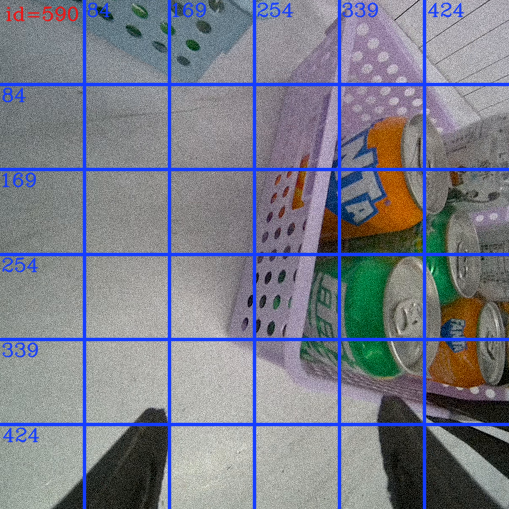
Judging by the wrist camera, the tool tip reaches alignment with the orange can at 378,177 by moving up.
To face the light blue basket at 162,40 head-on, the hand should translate 5.4 cm left and 11.7 cm up.
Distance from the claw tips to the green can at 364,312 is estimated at 8.0 cm.
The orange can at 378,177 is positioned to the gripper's right.
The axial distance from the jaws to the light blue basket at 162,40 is 13.2 cm.
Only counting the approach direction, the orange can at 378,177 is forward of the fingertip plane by 11.1 cm.
